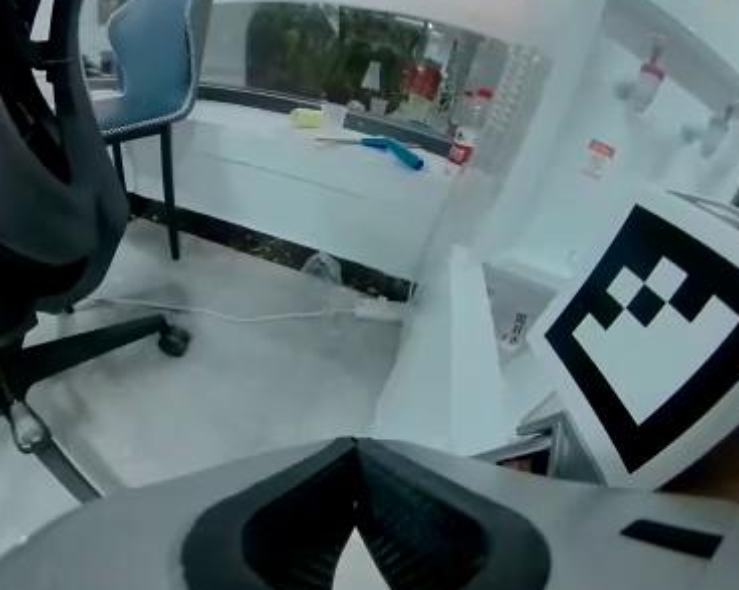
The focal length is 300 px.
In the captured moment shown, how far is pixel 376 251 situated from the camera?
81.0 cm

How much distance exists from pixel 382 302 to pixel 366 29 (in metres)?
0.951

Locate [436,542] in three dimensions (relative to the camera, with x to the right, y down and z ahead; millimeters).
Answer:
(19, 65, 66)

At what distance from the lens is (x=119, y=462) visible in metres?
0.384

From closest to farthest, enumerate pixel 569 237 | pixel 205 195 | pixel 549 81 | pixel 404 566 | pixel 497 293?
pixel 404 566
pixel 549 81
pixel 569 237
pixel 497 293
pixel 205 195

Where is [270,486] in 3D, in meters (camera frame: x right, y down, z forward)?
(-0.026, 0.051, 0.070)

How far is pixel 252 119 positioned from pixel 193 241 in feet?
1.412

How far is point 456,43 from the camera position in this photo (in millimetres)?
822

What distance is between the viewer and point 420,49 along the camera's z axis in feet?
2.854

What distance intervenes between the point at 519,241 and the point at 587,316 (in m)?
0.325

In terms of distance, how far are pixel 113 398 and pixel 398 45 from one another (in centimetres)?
130.1

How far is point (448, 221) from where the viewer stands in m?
0.579

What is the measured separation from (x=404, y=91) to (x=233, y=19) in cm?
75.4

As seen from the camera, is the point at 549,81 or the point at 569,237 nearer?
the point at 549,81

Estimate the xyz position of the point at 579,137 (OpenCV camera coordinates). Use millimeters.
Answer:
(240, -176, 285)

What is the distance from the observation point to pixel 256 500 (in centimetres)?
6.3

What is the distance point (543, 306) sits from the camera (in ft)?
1.816

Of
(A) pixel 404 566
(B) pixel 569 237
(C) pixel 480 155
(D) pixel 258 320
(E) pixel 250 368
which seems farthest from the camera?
(D) pixel 258 320

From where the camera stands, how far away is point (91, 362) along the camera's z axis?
49.0cm

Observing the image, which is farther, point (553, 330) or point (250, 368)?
point (250, 368)

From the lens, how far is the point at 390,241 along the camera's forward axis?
0.784 m

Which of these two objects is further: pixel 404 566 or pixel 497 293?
pixel 497 293

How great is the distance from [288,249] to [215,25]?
104.0cm
